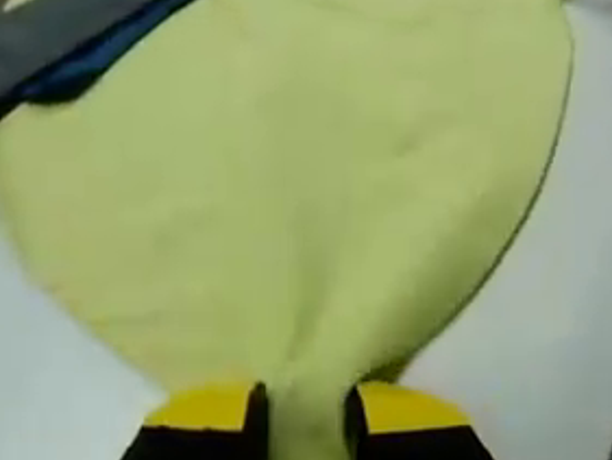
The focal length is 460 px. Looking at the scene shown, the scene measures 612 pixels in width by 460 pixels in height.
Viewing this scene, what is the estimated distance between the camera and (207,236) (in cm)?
15.5

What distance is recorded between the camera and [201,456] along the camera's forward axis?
0.08 m

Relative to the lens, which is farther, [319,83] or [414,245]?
[319,83]

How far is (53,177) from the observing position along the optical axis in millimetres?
170

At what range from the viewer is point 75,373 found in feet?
0.43

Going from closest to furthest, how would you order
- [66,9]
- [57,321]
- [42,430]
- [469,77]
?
[42,430]
[57,321]
[469,77]
[66,9]

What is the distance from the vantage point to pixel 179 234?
15.6cm

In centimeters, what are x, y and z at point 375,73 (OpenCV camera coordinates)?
(3.3, -7.3, 20.8)

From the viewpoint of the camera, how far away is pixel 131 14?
24.1 cm

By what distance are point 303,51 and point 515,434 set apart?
191mm

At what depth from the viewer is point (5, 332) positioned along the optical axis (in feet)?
0.45

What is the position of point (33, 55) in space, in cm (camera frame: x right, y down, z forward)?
(-15.8, -9.7, 22.0)

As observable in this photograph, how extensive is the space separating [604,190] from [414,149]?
87mm

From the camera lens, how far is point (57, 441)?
11.7 cm

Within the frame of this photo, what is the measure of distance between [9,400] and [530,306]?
17.6cm

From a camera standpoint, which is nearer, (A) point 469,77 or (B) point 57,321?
(B) point 57,321

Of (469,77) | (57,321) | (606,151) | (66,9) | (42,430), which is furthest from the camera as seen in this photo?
(66,9)

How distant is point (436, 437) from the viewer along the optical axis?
0.09m

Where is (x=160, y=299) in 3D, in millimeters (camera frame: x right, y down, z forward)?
(-46, 23, 141)

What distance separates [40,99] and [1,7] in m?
0.17

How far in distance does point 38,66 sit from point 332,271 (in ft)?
0.64

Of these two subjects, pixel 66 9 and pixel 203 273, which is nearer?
pixel 203 273

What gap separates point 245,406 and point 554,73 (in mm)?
222
